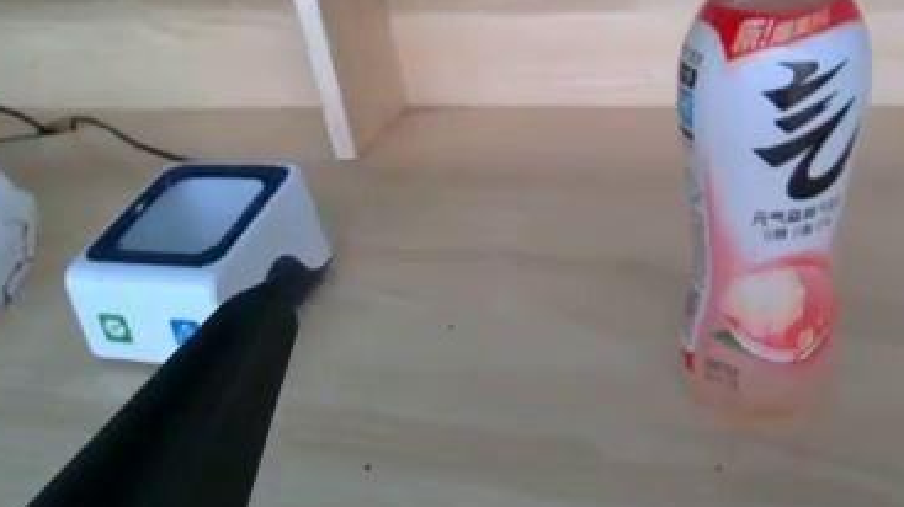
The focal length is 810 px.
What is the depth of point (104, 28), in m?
0.70
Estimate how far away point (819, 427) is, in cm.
33.8
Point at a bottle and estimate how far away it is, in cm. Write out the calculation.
Location: (779, 62)
Edges: (688, 152), (853, 152)
Span in the image = 853 - 688 = 165 px
Actual span ~ 5.6 cm
Distance from the camera = focal length * actual span / span in the image = 810 * 5.6 / 165 = 27.5 cm
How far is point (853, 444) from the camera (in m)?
0.33
